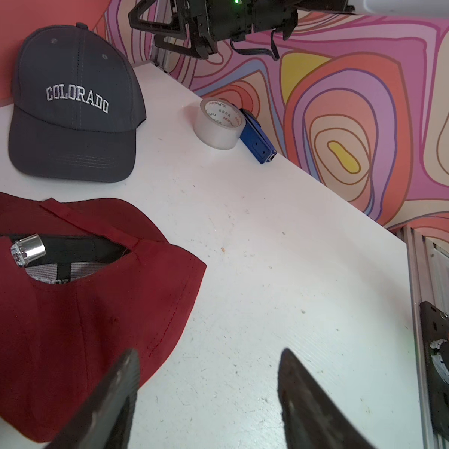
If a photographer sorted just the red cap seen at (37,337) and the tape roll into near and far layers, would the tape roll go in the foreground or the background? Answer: the background
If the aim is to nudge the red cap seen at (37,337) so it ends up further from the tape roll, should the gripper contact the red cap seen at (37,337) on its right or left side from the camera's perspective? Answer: right
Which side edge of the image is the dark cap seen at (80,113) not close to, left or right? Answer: right
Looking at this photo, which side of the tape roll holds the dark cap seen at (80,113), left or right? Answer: left
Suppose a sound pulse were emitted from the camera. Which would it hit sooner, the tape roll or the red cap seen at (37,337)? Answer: the red cap
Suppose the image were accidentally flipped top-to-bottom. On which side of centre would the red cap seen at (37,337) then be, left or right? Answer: left
